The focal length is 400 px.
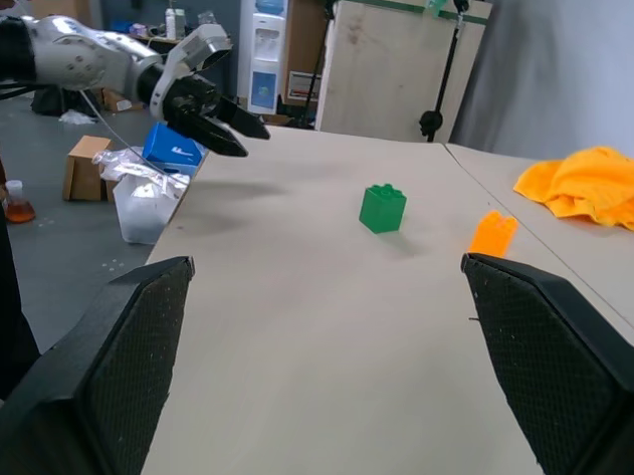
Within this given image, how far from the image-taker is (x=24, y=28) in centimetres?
34.1

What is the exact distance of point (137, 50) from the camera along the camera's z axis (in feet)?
1.310

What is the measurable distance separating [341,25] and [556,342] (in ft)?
4.590

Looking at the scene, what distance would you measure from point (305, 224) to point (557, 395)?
13.27 inches

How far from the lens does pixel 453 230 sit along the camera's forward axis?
0.438 m

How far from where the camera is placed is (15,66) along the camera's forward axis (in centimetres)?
34.1

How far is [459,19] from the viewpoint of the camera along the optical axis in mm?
1308

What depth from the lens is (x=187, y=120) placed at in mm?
391

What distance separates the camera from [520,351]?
78 mm

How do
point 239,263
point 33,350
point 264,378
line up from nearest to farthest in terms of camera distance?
point 264,378
point 239,263
point 33,350

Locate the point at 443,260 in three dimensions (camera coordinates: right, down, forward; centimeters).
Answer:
(12.0, 2.2, 37.6)

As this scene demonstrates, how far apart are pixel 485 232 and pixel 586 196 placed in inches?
9.73

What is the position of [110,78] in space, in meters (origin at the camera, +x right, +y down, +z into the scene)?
(-0.208, -0.159, 0.390)

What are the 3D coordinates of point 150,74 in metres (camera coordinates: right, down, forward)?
(-0.168, -0.165, 0.394)

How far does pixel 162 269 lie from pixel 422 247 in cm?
33.8

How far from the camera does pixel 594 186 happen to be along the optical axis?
1.759 ft

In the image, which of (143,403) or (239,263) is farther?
(239,263)

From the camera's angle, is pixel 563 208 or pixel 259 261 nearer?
pixel 259 261

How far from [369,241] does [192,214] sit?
0.173m

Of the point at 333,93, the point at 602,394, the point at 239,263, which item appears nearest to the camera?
the point at 602,394

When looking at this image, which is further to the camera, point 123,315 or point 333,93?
point 333,93

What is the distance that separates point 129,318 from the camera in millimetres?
67

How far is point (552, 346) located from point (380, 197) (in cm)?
33.5
